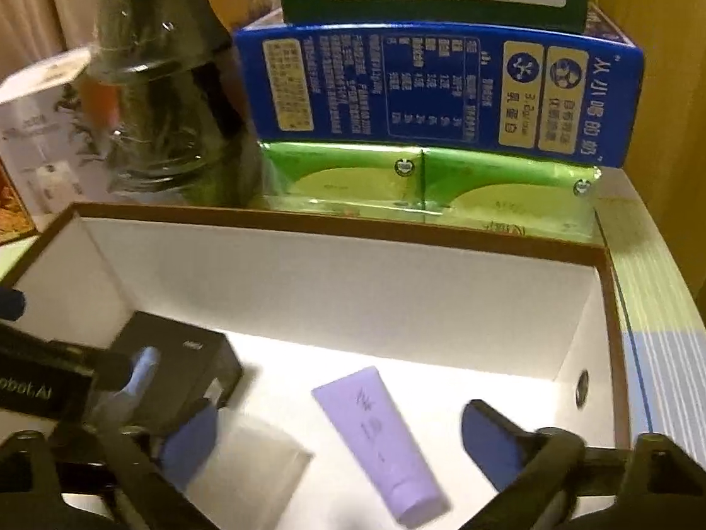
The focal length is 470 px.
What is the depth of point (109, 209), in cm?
28.9
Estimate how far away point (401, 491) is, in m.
0.23
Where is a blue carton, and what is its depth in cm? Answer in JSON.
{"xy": [541, 94], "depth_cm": 26.6}
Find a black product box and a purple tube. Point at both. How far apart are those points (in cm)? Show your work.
Black product box: pixel (198, 370), depth ≈ 27.4 cm
Purple tube: pixel (359, 407), depth ≈ 27.8 cm
Offset in the image plane ≈ 10.0 cm
Depth offset = 27.8 - 27.4 = 0.4 cm
Distance = √(offset in the image plane² + depth offset²) = √(10.0² + 0.4²) = 10.0 cm
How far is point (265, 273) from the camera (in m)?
0.28
